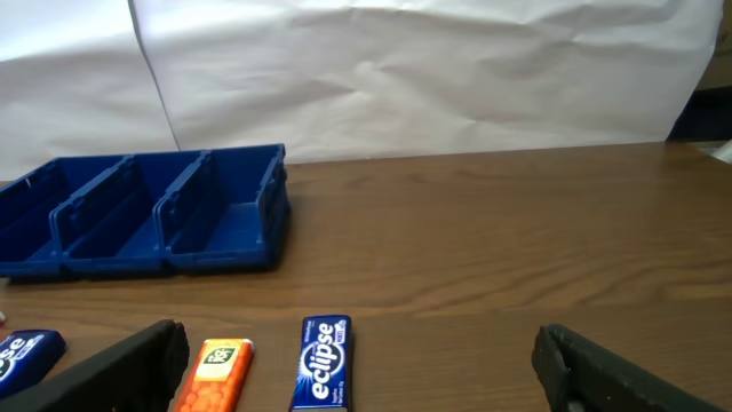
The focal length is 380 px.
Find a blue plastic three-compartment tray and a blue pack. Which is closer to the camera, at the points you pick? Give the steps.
Blue plastic three-compartment tray: pixel (87, 236), depth ~ 37.7 cm
Blue pack: pixel (326, 356), depth ~ 26.3 cm
Depths: 26.3 < 37.7
Answer: blue pack
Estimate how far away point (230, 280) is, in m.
0.37
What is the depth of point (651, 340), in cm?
28.6
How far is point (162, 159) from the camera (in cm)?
46.2
